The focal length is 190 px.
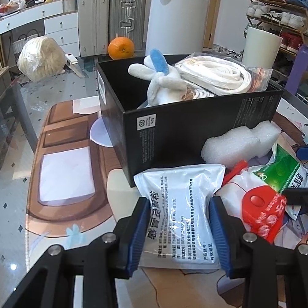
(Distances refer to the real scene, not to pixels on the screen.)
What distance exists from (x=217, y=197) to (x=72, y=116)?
214mm

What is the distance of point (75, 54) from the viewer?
62.88 inches

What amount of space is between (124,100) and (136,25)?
1.776 meters

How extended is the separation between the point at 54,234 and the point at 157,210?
8.7 centimetres

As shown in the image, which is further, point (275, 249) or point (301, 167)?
point (301, 167)

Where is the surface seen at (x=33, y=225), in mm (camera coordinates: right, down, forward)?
(-104, 59, 128)

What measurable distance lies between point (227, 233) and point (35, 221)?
0.148 m

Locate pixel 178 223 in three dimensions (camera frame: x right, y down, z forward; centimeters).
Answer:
(1.5, 4.5, 11.4)

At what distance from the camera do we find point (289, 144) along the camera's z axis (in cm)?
21.0

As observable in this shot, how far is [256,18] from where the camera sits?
1.221 metres

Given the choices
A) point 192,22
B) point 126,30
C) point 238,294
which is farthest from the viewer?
point 126,30

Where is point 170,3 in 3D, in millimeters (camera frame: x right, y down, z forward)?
(21, -315, 301)

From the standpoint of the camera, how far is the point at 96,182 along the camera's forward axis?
0.164 metres

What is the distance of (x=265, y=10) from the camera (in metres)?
1.090

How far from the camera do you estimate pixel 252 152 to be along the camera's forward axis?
0.539ft

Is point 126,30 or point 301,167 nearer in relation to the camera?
point 301,167

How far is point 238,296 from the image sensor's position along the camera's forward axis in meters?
0.092

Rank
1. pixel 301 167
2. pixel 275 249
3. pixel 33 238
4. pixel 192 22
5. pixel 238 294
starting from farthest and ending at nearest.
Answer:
1. pixel 192 22
2. pixel 301 167
3. pixel 33 238
4. pixel 238 294
5. pixel 275 249

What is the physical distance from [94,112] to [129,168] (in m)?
0.136

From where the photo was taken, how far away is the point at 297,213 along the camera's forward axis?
13.2 cm

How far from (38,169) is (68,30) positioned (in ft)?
6.072

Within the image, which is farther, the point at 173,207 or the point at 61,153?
the point at 61,153

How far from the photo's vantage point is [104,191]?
157mm
